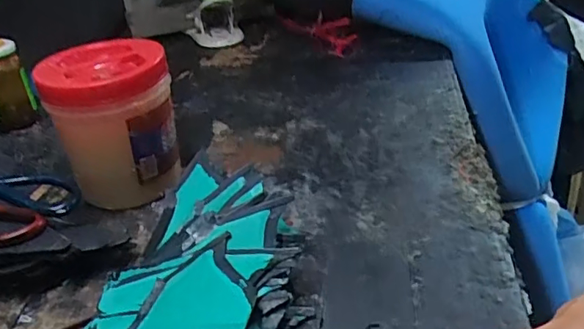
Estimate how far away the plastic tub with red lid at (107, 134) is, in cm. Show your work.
Edges: (94, 42), (133, 208)
Real size ~ 17.2 cm
Size in pixels = sqrt((133 - 94)**2 + (208 - 42)**2) = 171 px
Focal length ~ 540 px
Distance = focal length * real size / size in pixels = 540 * 17.2 / 171 = 54.3 cm
